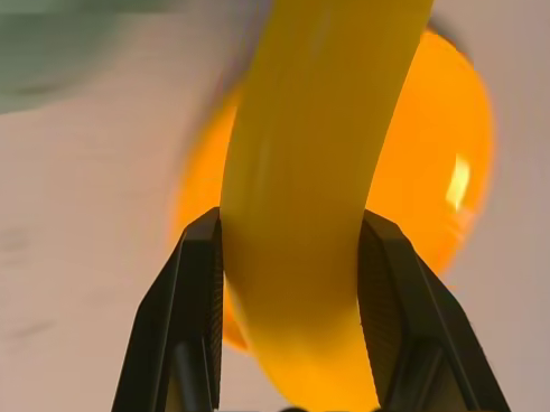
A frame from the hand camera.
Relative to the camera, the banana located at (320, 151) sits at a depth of 9.9cm.
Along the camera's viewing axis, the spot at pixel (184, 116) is 19.9cm out.
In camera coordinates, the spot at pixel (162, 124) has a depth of 19.7cm.
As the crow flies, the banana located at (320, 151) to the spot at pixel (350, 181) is 1.1cm.
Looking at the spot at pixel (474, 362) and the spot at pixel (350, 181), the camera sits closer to the spot at pixel (474, 362).
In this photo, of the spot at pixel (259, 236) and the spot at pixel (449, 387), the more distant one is the spot at pixel (259, 236).
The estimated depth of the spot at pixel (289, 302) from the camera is 11.0cm.
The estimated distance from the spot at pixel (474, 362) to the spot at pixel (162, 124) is 15.9cm.
